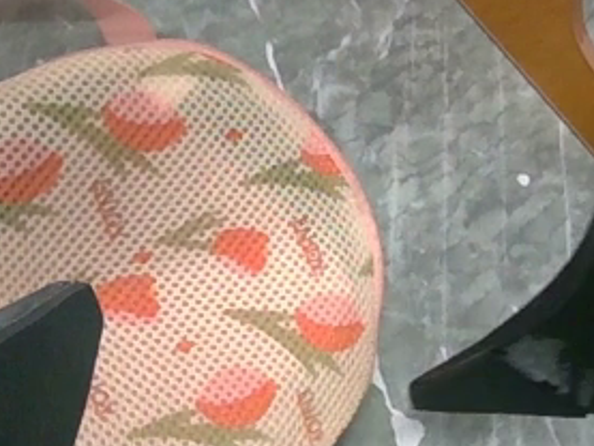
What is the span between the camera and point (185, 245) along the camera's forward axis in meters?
0.343

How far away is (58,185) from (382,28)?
19.5 centimetres

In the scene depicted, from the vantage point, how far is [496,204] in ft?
1.500

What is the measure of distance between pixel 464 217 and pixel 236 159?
5.68 inches

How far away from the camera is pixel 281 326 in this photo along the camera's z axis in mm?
352

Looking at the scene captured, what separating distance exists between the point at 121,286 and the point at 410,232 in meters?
0.153

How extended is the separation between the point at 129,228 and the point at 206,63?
0.226 ft

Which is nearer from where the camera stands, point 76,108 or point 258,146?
point 76,108

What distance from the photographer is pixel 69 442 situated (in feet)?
0.472

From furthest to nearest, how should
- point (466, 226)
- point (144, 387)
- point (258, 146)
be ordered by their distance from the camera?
point (466, 226) → point (258, 146) → point (144, 387)

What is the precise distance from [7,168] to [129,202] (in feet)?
0.140

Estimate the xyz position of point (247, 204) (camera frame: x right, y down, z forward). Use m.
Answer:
(-0.018, -0.007, 0.351)

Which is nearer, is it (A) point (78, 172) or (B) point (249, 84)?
(A) point (78, 172)

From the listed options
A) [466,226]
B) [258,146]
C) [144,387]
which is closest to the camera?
[144,387]

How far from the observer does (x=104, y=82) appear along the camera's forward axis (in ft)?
1.095

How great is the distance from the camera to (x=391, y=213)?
43.2 centimetres

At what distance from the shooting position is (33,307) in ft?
0.433

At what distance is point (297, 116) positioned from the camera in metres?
0.370

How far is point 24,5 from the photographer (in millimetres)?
383

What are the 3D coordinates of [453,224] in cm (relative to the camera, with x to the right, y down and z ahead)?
(7.7, 0.0, 44.5)

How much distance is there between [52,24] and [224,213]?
113mm

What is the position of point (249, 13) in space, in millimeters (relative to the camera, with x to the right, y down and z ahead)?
(-21, -96, 425)
